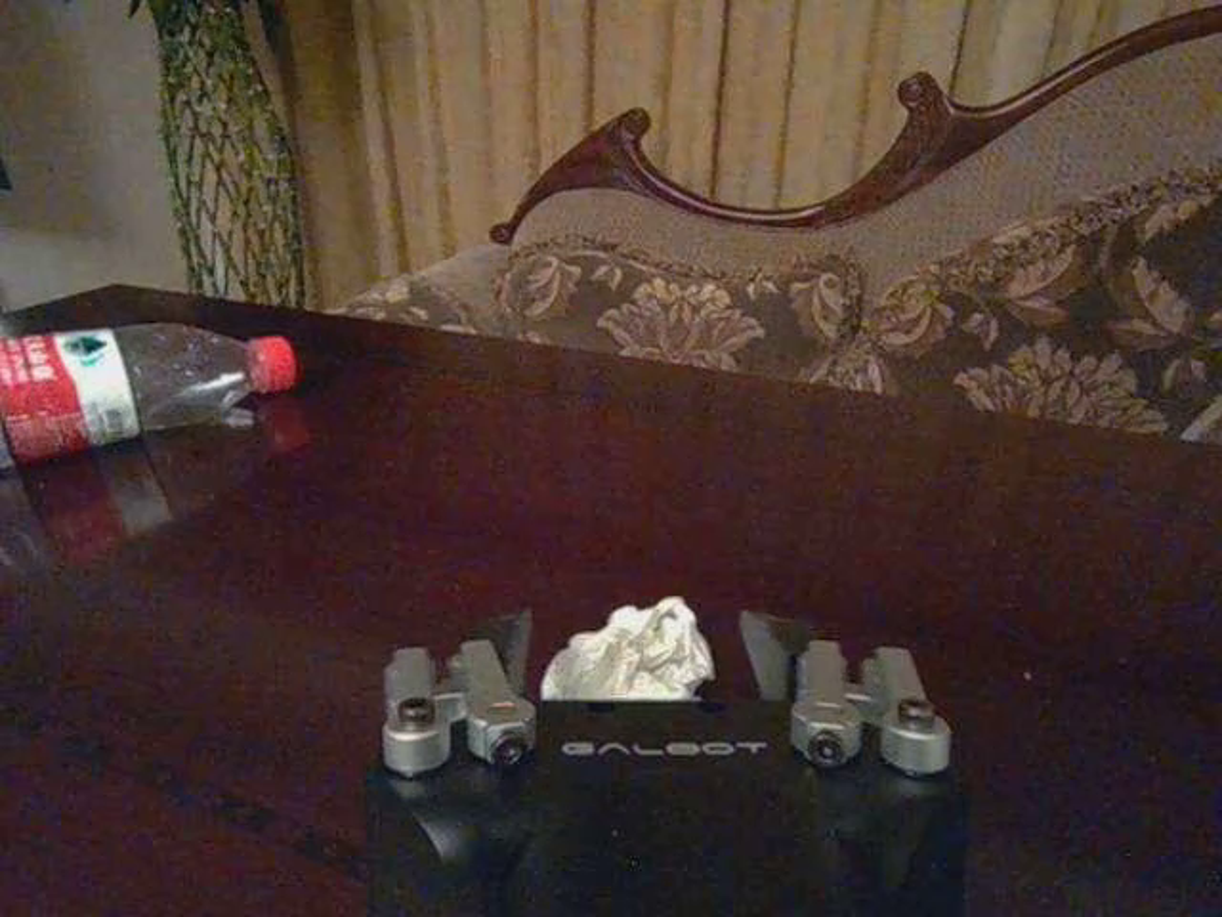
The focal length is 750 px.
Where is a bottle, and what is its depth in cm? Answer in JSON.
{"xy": [79, 390], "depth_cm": 36.8}
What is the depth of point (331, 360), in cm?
50.9
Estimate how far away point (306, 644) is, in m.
0.269
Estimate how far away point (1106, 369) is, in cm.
116.4
